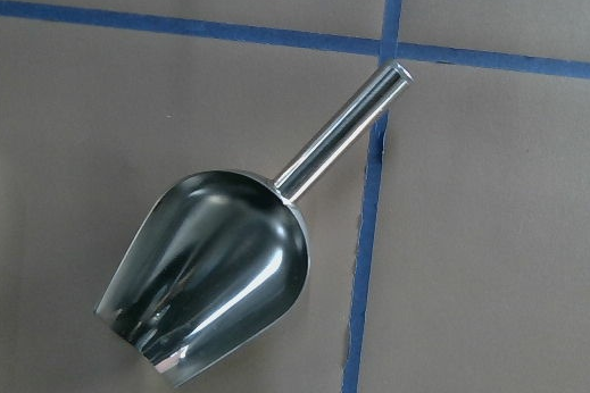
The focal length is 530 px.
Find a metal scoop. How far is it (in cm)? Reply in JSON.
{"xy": [215, 265], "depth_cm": 30.8}
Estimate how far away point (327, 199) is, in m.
0.338
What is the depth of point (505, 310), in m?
0.344
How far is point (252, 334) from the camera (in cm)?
31.7
